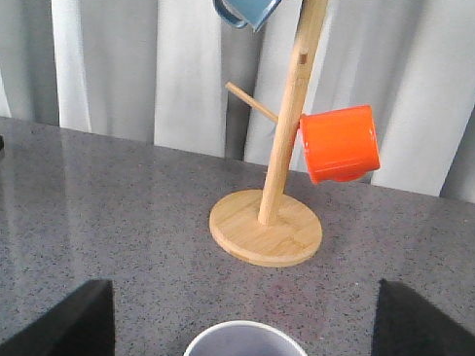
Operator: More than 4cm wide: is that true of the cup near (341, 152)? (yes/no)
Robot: Yes.
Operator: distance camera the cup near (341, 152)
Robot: Approximately 45.6cm.
